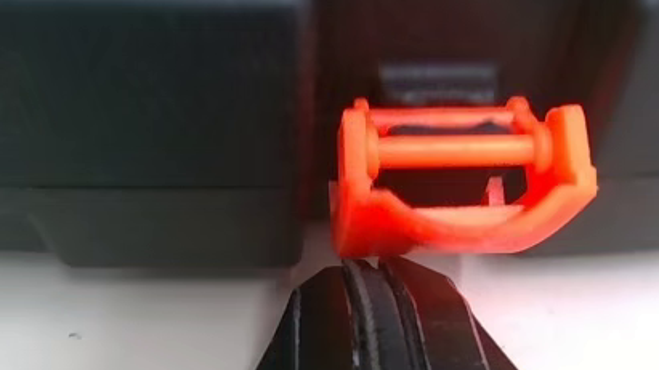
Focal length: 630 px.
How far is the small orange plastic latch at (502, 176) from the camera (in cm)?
6.9
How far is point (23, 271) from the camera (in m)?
0.10
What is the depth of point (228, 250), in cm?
9.1
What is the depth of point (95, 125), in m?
0.07
